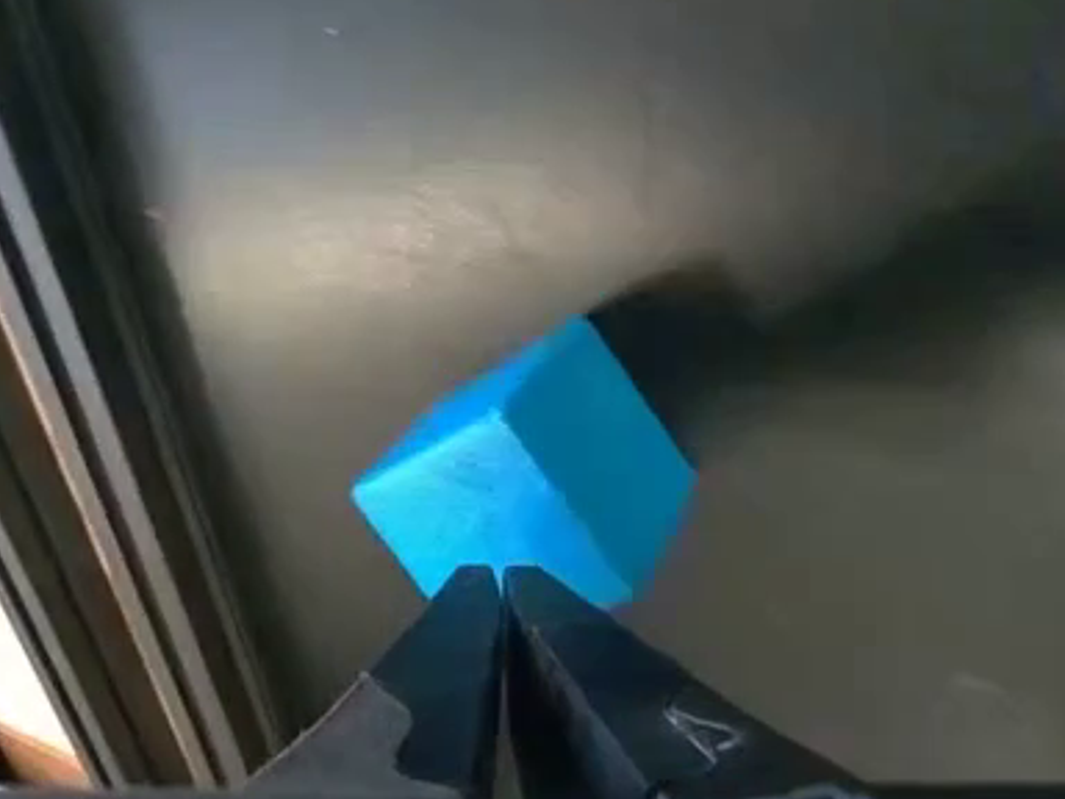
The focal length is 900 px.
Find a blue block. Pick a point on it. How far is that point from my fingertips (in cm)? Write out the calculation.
Where the fingertips would meet: pixel (502, 602), depth ~ 11.0 cm
Blue block: pixel (536, 475), depth ~ 10.5 cm
Forward = object depth - fingertip depth = 10.5 - 11.0 = -0.5 cm
Right of the fingertips ~ 0.4 cm
Down from the fingertips ~ -1.6 cm
Straight-line distance = sqrt(forward**2 + right**2 + down**2) = sqrt((-0.5)**2 + 0.4**2 + (-1.6)**2) = 1.7 cm
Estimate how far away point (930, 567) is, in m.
0.115
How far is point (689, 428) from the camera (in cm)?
12.3
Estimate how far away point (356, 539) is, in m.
0.170
